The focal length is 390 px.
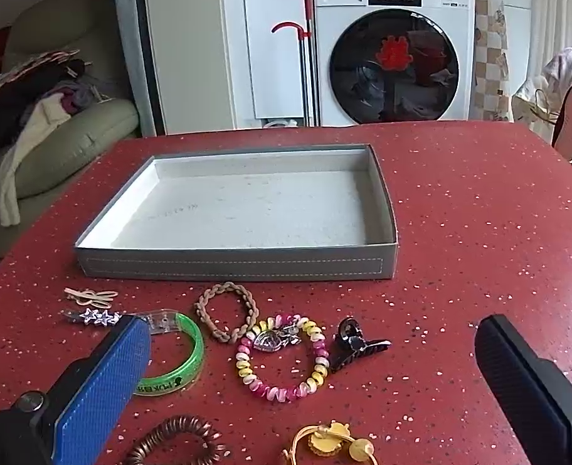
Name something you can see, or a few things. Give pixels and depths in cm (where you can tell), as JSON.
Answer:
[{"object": "brown braided bracelet", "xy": [227, 310]}, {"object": "brown spiral hair tie", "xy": [175, 456]}, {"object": "green bangle", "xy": [177, 370]}, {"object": "grey tray", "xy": [233, 267], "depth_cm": 31.3}, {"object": "pink-yellow bead bracelet", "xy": [280, 358]}]

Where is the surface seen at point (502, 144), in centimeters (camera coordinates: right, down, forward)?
(33.5, -13.3, 51.9)

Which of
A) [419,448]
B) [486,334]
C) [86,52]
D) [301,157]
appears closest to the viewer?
[486,334]

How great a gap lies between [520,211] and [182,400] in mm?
378

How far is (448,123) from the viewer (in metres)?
0.599

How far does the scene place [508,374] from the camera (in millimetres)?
81

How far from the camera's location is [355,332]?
24.7 centimetres

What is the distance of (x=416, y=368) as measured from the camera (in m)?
0.235

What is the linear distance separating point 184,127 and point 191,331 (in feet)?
3.648

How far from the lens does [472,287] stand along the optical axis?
0.288 metres

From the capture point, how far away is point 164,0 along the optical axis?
100.7 centimetres

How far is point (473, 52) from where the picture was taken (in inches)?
49.32

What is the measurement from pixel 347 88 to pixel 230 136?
891 mm

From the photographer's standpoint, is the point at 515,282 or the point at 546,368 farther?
the point at 515,282

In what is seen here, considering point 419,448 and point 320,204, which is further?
point 320,204

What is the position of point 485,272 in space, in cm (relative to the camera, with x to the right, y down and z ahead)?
(17.1, 3.6, 30.1)

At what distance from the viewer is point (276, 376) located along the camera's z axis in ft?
0.796

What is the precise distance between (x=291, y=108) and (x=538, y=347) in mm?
1404
